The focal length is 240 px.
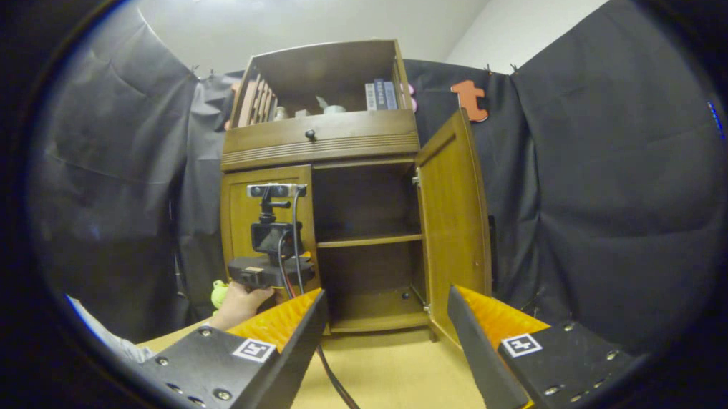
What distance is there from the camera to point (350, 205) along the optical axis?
35.72 inches

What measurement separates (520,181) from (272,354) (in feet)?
3.868

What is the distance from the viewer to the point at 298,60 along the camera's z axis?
0.737 meters

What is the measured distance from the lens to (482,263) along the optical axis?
0.267 m

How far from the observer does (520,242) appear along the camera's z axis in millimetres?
895

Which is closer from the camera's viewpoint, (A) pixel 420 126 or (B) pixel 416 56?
(A) pixel 420 126

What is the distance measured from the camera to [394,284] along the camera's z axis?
0.902 metres

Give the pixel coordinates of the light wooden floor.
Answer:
[399,376]

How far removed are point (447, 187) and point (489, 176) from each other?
706mm

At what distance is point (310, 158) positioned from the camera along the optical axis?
1.841 ft

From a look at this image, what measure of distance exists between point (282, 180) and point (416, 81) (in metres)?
0.961

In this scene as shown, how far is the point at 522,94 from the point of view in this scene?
94.7 centimetres

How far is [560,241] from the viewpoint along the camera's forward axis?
755 mm

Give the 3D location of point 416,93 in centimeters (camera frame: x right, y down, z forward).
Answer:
(26.5, -65.4, 103.6)

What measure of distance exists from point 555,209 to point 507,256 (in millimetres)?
344

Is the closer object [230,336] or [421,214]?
[230,336]

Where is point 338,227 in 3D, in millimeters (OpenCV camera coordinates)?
(-103, 101, 899)

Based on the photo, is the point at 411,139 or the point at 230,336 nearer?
the point at 230,336
